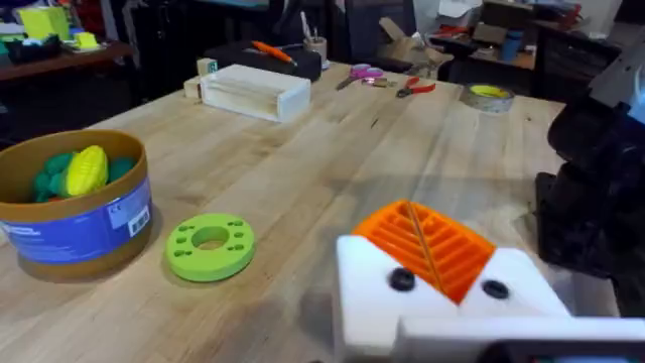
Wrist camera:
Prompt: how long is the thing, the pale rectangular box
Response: 214 millimetres

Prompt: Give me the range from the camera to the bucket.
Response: 301 millimetres

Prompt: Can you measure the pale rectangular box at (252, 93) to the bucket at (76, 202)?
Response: 429 millimetres

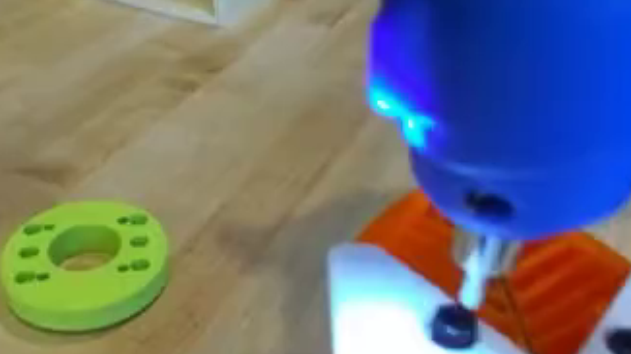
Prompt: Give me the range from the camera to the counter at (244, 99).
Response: 562 millimetres

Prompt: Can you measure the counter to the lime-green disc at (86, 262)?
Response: 211 millimetres

